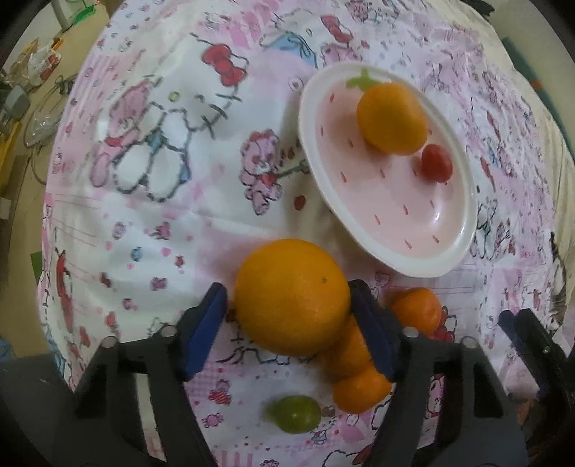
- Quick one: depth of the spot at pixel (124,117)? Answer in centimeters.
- The camera is 10.6 centimeters from the spot at pixel (124,117).
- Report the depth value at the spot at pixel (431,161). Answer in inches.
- Around 6.6 inches.
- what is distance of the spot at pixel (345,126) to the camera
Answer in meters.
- The depth is 0.162 meters.
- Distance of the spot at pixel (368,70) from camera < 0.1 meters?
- no
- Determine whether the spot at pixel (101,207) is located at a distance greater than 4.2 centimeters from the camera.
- yes
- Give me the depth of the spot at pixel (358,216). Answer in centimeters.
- Estimated at 14.9 centimeters.
